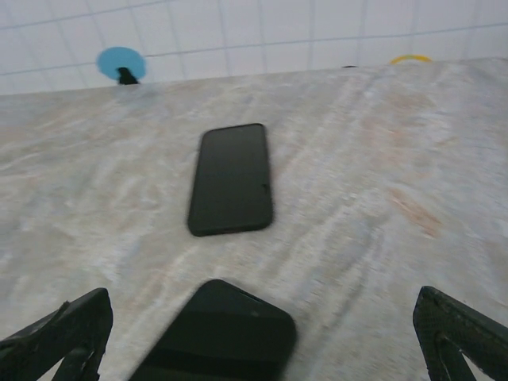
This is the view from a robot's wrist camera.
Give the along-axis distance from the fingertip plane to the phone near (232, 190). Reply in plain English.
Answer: 18.0 cm more.
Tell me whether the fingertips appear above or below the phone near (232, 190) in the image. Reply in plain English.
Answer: In the image, the fingertips are below the phone near (232, 190).
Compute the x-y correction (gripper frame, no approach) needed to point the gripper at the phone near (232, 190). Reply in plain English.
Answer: Go 2.7 cm left and 4.9 cm down.
